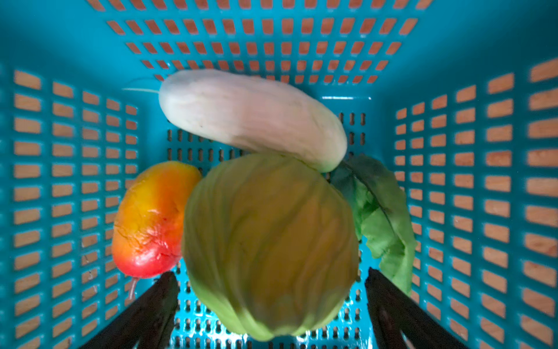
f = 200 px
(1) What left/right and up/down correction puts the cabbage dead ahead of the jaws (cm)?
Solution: left 0.0, then up 2.8
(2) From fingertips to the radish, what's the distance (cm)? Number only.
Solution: 8.4
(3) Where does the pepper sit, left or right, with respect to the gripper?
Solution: left
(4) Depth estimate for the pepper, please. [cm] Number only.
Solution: 12.5
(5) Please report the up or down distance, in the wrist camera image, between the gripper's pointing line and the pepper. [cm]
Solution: up 0.4
